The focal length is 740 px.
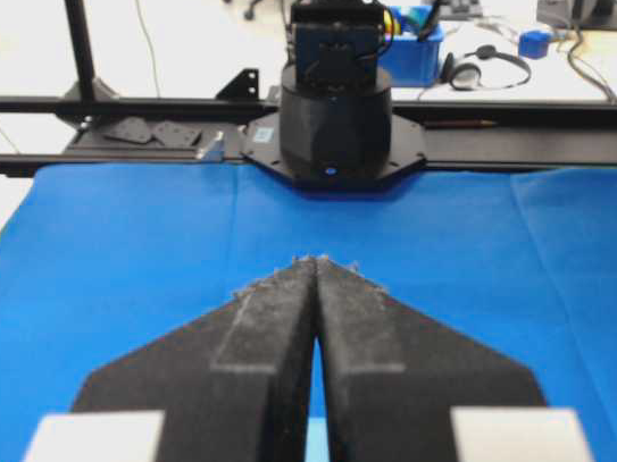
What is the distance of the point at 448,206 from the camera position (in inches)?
25.04

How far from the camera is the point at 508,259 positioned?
570 mm

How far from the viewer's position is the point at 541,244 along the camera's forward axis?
0.58 metres

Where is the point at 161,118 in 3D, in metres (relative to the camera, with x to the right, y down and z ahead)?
(-0.153, -0.117, 0.779)

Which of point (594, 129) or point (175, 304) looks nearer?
point (175, 304)

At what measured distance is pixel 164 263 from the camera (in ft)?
1.86

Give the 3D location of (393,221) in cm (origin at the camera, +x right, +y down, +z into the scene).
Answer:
(7.1, -0.8, 61.5)

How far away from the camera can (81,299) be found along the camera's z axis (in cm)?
52.9

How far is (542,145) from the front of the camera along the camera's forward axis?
72.1cm

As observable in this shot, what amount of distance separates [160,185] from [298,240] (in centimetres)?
15.0

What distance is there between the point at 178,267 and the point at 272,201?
0.12 m

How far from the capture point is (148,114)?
0.78 m

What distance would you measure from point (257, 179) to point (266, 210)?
0.06 metres

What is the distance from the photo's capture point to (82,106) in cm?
78.5

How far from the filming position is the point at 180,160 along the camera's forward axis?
70.1cm

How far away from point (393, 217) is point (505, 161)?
0.14 meters

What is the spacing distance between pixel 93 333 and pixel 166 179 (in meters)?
0.21

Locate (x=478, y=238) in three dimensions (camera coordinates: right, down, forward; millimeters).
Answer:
(138, 6, 594)

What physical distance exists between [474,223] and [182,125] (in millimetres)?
322

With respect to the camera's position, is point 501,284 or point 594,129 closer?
point 501,284
